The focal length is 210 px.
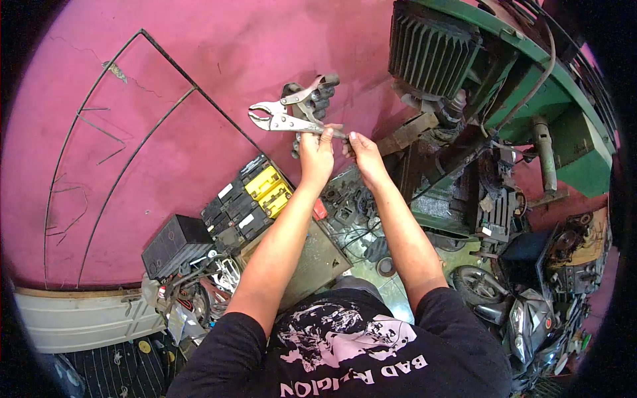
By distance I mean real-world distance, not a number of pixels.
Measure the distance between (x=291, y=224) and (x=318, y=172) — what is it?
0.357 ft

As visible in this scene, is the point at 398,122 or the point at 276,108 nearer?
the point at 276,108

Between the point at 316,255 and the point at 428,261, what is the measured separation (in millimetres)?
434

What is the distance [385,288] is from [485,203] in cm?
91.1

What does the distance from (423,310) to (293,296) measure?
1.772 feet

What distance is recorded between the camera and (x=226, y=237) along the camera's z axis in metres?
0.665

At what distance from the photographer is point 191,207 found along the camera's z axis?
0.693 m

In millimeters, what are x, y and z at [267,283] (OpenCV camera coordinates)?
(-80, 149, 336)

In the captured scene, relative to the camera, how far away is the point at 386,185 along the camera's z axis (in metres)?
0.400

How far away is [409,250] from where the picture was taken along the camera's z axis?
1.210 feet

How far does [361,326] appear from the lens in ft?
1.026

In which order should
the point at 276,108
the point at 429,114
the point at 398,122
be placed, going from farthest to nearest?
1. the point at 398,122
2. the point at 429,114
3. the point at 276,108

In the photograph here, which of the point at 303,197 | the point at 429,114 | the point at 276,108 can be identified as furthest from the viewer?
the point at 429,114

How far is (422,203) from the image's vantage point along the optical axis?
888mm

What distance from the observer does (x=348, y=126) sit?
3.165 feet

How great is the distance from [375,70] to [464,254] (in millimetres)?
1460

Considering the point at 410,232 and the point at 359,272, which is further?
the point at 359,272

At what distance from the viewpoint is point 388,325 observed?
277 mm

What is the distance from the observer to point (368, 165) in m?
0.407

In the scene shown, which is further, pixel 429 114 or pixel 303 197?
pixel 429 114

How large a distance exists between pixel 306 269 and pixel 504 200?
0.979m

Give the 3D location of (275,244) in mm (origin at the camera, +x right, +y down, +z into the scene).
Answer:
(-67, 81, 362)

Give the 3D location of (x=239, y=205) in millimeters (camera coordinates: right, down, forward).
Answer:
(-262, 19, 695)
